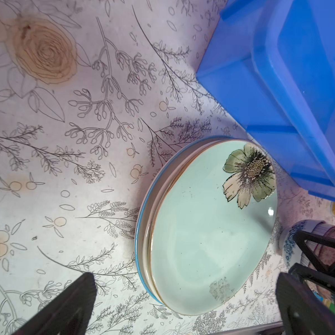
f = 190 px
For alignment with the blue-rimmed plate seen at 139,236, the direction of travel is left.
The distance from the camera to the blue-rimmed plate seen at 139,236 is 7 inches.
